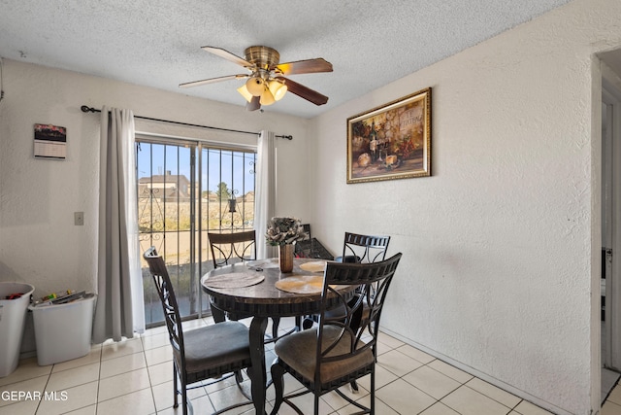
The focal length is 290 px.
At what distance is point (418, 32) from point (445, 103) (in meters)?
0.64

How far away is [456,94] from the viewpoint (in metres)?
2.33

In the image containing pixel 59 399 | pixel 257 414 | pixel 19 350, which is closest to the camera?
pixel 257 414

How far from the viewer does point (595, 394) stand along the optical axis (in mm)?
1700

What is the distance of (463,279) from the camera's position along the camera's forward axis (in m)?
2.28

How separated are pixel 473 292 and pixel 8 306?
137 inches

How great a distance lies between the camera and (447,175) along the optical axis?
7.88 feet

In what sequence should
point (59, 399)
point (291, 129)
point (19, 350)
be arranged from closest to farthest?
point (59, 399), point (19, 350), point (291, 129)

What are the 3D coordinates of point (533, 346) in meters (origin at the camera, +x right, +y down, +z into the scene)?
(1.47, 0.91, 1.89)

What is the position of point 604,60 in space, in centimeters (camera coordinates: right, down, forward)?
(178, -89, 173)

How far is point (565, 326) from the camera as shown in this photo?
1.75m

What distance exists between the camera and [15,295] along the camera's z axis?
227 centimetres

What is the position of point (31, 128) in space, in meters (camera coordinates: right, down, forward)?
(-2.42, -0.68, 2.48)

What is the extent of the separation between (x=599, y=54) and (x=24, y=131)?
4.21 metres

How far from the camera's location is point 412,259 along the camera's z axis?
2.67 meters

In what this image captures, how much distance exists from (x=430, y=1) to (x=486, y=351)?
2412 millimetres

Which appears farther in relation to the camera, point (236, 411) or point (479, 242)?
point (479, 242)

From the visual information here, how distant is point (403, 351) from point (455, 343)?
1.54 ft

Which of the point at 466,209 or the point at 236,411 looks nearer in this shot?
the point at 236,411

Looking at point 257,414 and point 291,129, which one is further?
point 291,129

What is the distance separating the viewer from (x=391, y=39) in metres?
2.13

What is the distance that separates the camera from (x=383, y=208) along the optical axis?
2979mm

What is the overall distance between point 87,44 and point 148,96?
799 millimetres
